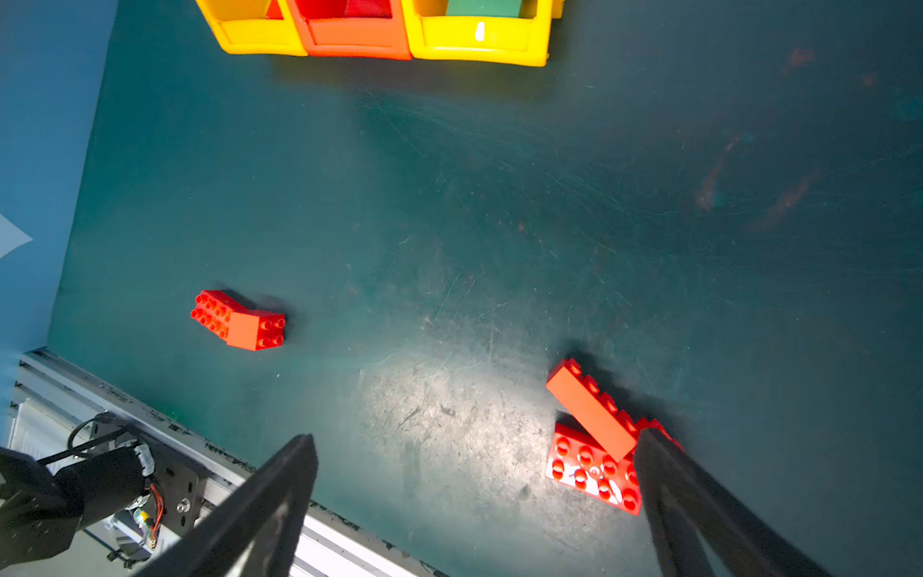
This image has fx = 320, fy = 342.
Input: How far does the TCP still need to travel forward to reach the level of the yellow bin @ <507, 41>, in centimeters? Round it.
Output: 24 cm
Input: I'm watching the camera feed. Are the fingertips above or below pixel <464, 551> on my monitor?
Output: Above
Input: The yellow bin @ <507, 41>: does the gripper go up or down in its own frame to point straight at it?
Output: Up
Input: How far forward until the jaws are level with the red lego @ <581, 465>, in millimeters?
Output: 85 mm
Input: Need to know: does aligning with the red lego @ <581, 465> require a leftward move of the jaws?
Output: No
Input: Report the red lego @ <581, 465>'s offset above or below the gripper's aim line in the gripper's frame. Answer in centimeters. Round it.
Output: Down: 13 cm
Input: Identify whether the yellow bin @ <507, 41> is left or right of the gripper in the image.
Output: Right
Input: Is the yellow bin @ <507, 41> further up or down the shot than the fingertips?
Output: Up
